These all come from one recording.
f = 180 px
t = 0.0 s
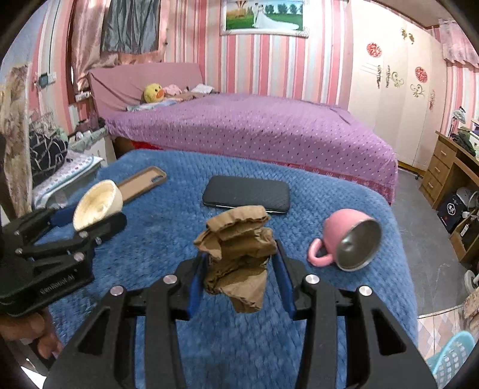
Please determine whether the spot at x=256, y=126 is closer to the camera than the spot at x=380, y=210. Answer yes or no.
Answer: No.
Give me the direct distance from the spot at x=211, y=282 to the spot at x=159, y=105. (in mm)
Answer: About 1803 mm.
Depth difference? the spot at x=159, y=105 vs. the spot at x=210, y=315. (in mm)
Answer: About 1298 mm.
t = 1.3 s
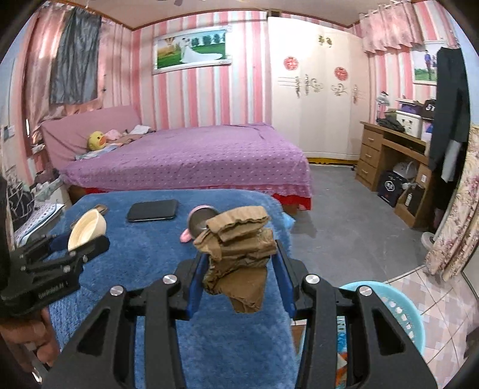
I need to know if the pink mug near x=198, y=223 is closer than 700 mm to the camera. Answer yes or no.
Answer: Yes.
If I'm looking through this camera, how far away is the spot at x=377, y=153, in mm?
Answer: About 1525 mm.
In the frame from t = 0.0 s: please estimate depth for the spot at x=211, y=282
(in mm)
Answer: About 99 mm.
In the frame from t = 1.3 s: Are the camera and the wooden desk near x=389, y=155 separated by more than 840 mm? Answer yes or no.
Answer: Yes.
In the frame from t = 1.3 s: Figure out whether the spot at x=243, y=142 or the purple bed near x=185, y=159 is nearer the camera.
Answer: The purple bed near x=185, y=159.
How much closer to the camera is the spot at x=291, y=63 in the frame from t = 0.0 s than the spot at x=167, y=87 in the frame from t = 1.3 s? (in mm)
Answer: 399 mm.
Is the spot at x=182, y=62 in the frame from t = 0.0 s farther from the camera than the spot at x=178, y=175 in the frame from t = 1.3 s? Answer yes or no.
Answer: Yes.
